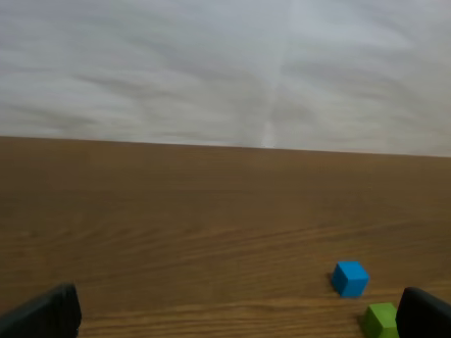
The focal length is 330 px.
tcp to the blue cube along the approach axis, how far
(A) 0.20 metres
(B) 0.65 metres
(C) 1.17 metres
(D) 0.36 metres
A
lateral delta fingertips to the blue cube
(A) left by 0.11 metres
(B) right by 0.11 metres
B
